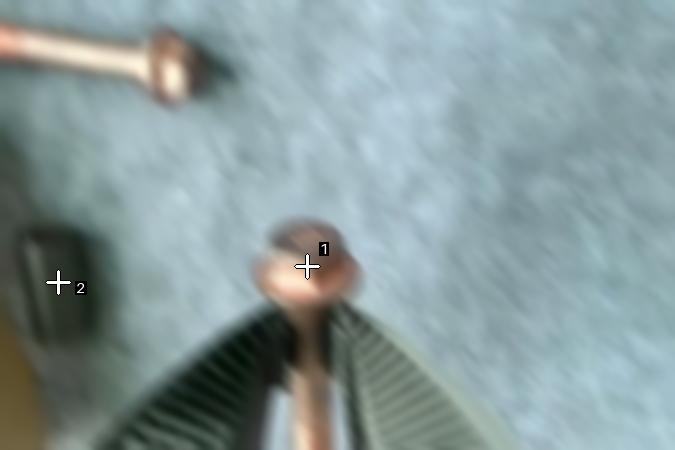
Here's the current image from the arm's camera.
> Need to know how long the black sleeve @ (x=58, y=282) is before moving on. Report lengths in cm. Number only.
3.6
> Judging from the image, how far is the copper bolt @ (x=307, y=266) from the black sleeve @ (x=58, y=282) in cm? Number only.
9.6
